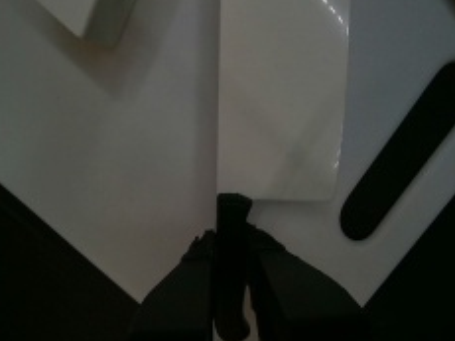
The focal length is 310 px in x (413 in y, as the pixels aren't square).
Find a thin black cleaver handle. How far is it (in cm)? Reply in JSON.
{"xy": [233, 221], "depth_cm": 12.8}
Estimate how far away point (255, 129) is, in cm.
13.7
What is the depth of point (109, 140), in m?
0.163
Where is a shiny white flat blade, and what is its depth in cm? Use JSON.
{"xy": [278, 93], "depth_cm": 13.4}
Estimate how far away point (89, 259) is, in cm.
17.7
